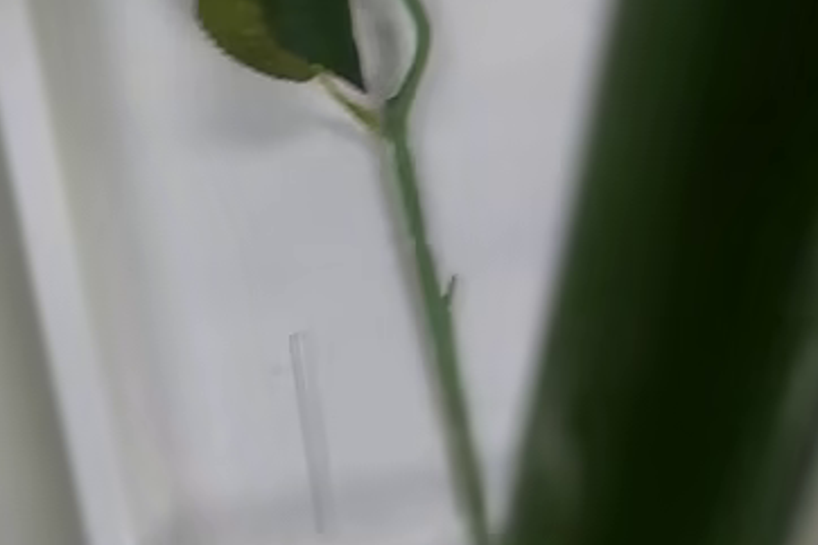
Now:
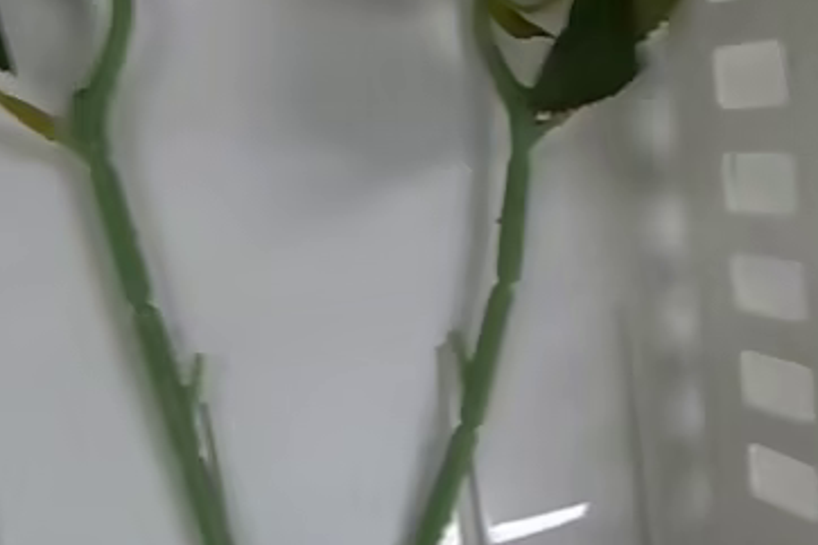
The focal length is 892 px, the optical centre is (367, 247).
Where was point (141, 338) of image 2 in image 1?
[416, 262]
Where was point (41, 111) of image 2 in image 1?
[364, 111]
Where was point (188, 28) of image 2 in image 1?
[460, 56]
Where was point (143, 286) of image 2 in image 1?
[420, 228]
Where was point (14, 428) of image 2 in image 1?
[332, 317]
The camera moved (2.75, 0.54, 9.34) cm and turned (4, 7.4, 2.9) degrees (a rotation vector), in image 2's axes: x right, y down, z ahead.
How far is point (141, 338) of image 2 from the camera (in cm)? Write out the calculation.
Match in image 1: (416, 262)
Lens distortion: small
Corrected for the turn = (416, 262) rotated by (-4, -7.4, -2.9) degrees = (303, 325)
Disparity in x = 303 - 141 = 162 px
Pixels from centre = 303 - 367 = -64 px
Depth = (focal length · move right - pixels from centre · move ahead) / disparity = (892 · 2.75 - (-64) · 9.34) / 162 = (2453 - (-597.76)) / 162 = 3050.76 / 162 = 18.8 cm
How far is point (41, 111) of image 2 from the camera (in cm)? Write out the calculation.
Match in image 1: (364, 111)
Lens distortion: small
Corrected for the turn = (364, 111) rotated by (-4, -7.4, -2.9) degrees = (243, 176)
Disparity in x = 243 - 41 = 202 px
Pixels from centre = 243 - 367 = -124 px
Depth = (focal length · move right - pixels from centre · move ahead) / disparity = (892 · 2.75 - (-124) · 9.34) / 202 = (2453 - (-1158.16)) / 202 = 3611.16 / 202 = 17.9 cm
